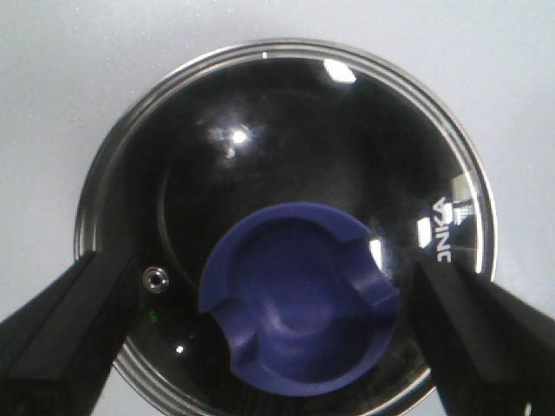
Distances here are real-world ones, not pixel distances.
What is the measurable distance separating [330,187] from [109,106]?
0.14 m

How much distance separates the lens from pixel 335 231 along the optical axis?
12.1 centimetres

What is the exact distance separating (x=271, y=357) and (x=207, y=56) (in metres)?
0.11

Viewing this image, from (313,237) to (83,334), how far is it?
64mm

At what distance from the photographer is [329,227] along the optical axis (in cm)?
12.0

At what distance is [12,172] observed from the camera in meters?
0.25

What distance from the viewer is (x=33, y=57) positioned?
0.792ft

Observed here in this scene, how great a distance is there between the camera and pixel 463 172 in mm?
190

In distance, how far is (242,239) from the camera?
0.12m

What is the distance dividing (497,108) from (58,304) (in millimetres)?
251

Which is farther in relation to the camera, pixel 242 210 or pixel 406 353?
pixel 242 210

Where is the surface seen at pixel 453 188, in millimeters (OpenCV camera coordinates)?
(80, -1, 197)

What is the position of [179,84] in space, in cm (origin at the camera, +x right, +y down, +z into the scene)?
(-3.7, -4.0, 16.0)

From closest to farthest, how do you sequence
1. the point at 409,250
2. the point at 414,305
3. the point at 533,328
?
the point at 533,328 < the point at 414,305 < the point at 409,250

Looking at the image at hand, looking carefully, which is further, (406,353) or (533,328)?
(406,353)

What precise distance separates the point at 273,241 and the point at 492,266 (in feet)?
0.36

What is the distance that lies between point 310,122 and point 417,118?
0.207 feet

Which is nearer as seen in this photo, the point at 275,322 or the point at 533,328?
the point at 533,328

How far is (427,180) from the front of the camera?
0.712ft

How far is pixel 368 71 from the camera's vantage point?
0.19m

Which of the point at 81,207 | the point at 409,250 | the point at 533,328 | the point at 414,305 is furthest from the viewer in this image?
the point at 409,250

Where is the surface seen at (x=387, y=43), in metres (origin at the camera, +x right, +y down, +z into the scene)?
(0.063, -0.084, 0.247)

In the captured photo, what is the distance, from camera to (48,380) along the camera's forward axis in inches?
2.80
